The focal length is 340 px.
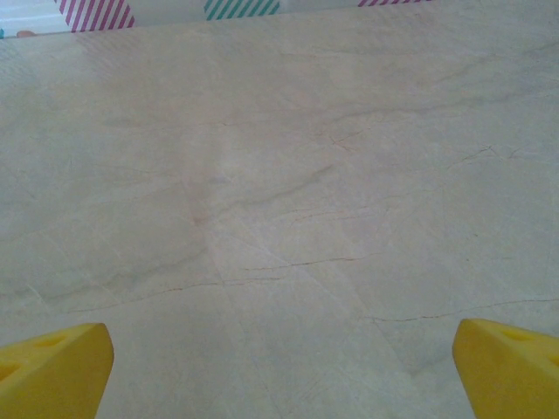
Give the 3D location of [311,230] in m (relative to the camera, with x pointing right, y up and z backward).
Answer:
(0.020, -0.011, -0.194)

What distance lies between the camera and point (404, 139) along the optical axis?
0.233m

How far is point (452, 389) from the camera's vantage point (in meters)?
0.137

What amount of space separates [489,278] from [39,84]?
41.4cm

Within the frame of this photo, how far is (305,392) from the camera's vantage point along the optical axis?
0.467 feet

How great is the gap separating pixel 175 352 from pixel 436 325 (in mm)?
120

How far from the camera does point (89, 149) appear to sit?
263 millimetres

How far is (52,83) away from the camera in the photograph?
1.111ft

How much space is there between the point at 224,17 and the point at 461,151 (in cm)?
31.7

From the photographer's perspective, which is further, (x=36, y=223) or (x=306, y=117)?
(x=306, y=117)

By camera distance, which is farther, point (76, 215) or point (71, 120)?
point (71, 120)

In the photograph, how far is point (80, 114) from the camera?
0.970 ft

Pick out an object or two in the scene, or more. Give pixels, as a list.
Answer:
- plaid back wall [236,10]

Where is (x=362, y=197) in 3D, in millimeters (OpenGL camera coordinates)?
(52, 8, -204)

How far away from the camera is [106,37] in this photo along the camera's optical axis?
1.284 ft

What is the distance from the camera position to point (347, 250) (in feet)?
0.601

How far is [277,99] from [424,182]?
0.442 feet
